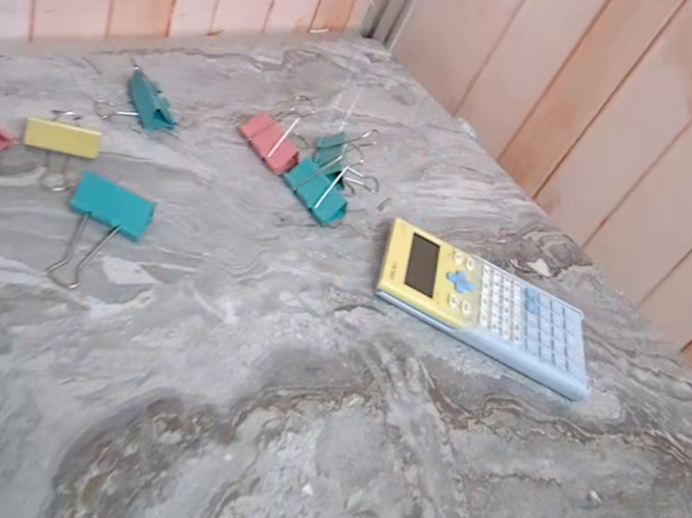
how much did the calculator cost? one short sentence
I can't tell the calculator's price from a photo.
How long is the yellow-and-blue calculator at pixel [480, 306], as best you can tell? No need to be exact. Reply in plain English.
I'd say 0.16 meters.
What depth would a depth sensor at the camera report for the yellow-and-blue calculator at pixel [480, 306]? No need to be exact. Reply in plain English.
Looks like 0.48 meters.
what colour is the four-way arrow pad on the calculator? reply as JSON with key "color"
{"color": "blue"}
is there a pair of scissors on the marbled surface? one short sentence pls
No, there are no scissors on the surface.
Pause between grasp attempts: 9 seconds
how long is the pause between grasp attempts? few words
9 seconds
